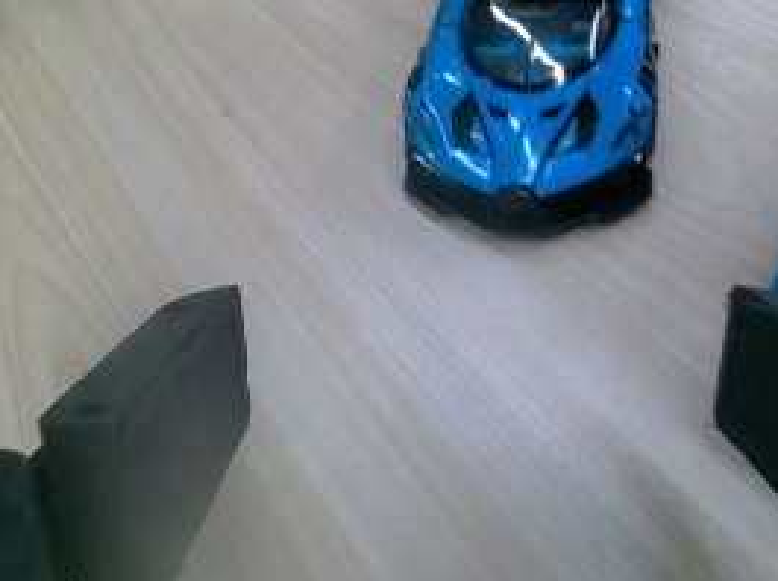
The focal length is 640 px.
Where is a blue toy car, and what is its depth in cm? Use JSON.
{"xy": [529, 104], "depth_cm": 16.6}
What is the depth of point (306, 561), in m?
0.130
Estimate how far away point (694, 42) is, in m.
0.204
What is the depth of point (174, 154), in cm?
21.1
